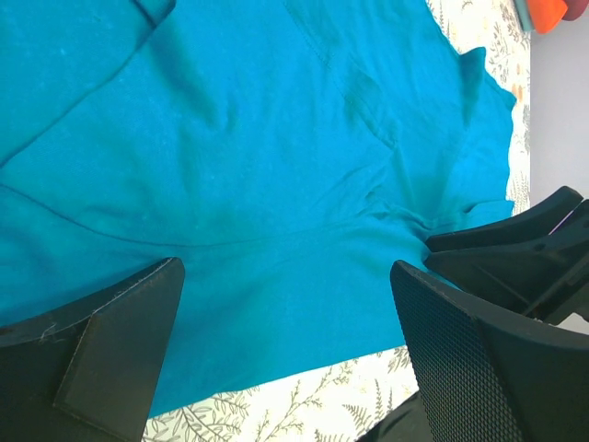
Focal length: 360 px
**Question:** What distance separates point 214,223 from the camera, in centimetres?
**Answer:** That's 16.8cm.

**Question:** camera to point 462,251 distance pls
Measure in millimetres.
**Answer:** I'd estimate 289mm.

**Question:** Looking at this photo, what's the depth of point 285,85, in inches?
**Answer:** I'd estimate 7.8in.

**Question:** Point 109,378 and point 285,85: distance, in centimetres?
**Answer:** About 16.4cm apart.

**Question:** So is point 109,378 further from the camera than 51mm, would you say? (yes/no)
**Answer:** Yes

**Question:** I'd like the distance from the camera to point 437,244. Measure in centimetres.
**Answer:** Around 32.5cm.

